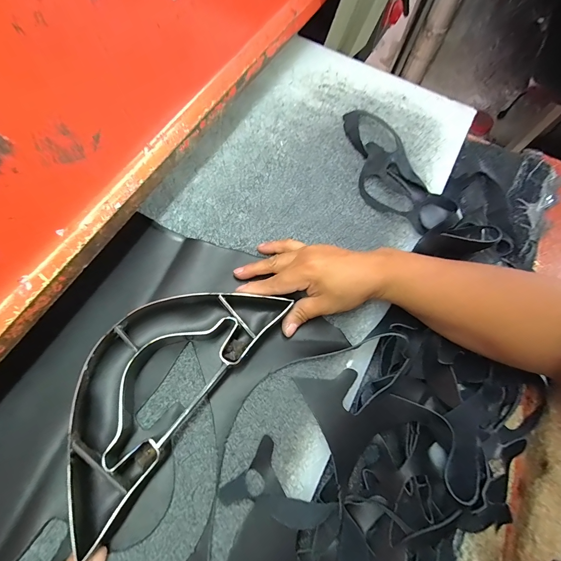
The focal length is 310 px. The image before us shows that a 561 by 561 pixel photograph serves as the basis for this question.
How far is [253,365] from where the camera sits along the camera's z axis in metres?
0.324

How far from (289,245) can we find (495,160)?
382mm

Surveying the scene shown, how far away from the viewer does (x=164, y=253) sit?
0.364 meters

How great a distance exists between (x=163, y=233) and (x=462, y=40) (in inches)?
67.95

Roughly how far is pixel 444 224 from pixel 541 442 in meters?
0.247

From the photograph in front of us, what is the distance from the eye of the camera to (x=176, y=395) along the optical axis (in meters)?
0.308

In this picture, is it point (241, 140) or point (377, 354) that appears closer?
point (377, 354)

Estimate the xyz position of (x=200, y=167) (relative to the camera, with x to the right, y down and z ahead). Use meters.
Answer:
(-0.109, -0.154, 0.415)

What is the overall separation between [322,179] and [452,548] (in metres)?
0.424

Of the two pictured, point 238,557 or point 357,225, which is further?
point 357,225

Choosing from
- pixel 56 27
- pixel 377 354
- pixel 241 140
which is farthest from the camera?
pixel 241 140

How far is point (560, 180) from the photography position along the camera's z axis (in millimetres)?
471

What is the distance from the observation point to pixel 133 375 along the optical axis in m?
0.309

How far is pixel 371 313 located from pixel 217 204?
235 mm

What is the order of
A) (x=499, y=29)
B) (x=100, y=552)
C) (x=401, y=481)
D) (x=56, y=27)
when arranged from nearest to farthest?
(x=56, y=27), (x=100, y=552), (x=401, y=481), (x=499, y=29)

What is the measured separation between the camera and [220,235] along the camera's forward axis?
1.246 feet

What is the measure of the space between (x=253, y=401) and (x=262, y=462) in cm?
5.5

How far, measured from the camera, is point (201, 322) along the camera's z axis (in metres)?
0.327

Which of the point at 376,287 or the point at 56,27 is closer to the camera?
the point at 56,27

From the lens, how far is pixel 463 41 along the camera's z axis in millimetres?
1387

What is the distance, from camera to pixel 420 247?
0.380 m

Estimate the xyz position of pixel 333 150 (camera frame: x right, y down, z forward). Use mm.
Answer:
(76, -189, 446)

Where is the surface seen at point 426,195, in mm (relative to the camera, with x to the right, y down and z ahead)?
(197, -115, 420)
